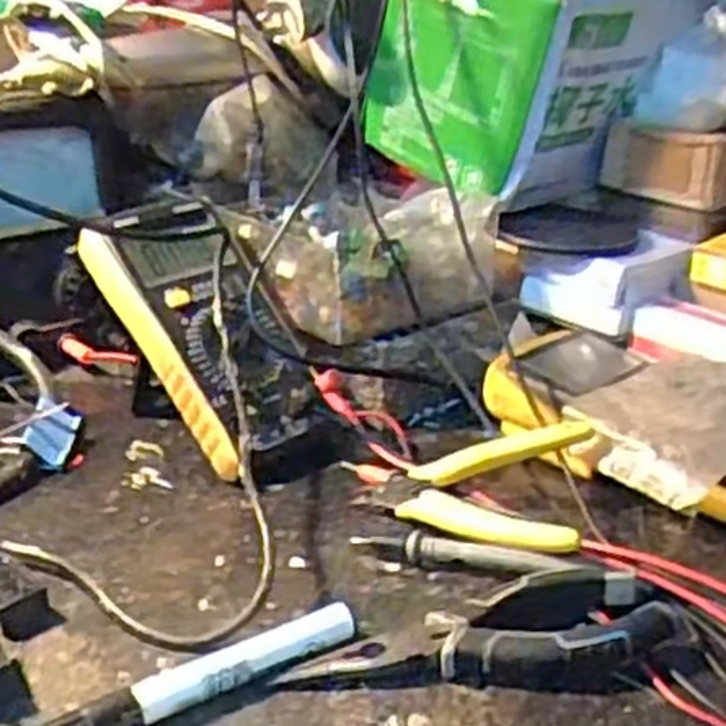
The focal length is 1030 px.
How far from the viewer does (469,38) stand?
2.086 ft

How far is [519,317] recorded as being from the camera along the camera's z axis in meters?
0.658

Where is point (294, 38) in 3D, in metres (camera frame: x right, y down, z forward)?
(-0.044, -0.208, 0.661)

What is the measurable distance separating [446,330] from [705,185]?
18.3 cm

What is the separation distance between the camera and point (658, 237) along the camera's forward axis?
26.47 inches

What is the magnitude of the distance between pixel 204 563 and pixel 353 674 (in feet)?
0.368

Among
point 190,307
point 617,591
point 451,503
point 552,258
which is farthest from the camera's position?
point 552,258

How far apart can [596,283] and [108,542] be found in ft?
1.074

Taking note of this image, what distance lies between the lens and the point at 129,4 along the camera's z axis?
696 millimetres

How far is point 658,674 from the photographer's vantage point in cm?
41.1

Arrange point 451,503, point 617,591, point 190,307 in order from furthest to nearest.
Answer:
point 190,307 → point 451,503 → point 617,591

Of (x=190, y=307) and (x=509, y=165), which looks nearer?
(x=190, y=307)

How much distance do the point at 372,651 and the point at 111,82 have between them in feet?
1.385

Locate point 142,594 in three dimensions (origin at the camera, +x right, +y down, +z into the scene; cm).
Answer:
(-9.9, 10.4, 46.1)

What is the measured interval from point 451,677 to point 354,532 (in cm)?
12.0

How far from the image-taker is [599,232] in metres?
0.673

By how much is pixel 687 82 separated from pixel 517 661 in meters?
0.393

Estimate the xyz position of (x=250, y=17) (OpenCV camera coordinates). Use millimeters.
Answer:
(-76, -233, 693)

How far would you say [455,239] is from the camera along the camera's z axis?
63.5 cm

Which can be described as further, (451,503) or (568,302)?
(568,302)

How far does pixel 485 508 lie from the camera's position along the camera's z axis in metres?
0.502

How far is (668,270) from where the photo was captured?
63.5cm
